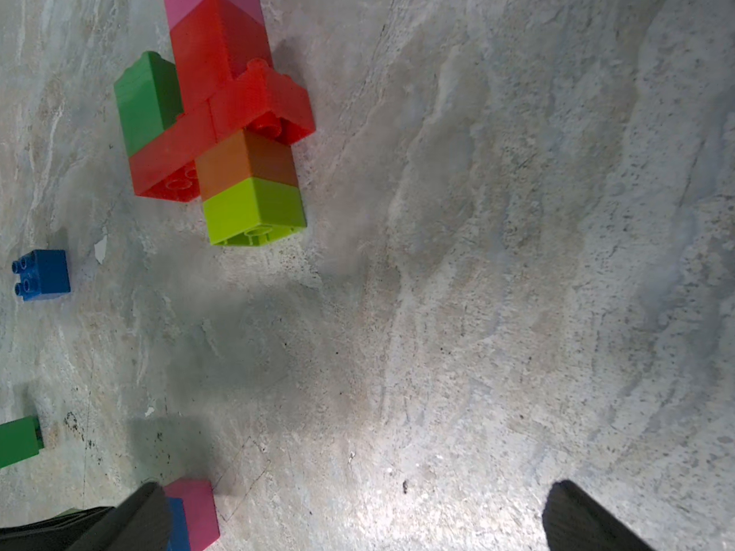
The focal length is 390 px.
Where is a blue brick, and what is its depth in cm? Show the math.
Pixel: (41, 269)
Endpoints: (19, 277), (67, 271)
Size in the image = √((67 - 19)² + (277 - 271)²) = 48 px
Physical size ≈ 3.5 cm
Distance = focal length · physical size / size in the image = 390 · 3.5 / 48 = 28.4 cm
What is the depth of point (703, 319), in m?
0.12
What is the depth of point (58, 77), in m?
0.30
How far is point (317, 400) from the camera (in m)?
0.19
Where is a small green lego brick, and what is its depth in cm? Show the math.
Pixel: (255, 212)
Endpoints: (206, 222), (301, 201)
Size in the image = √((301 - 206)² + (222 - 201)²) = 97 px
Physical size ≈ 4.4 cm
Distance = focal length · physical size / size in the image = 390 · 4.4 / 97 = 17.7 cm
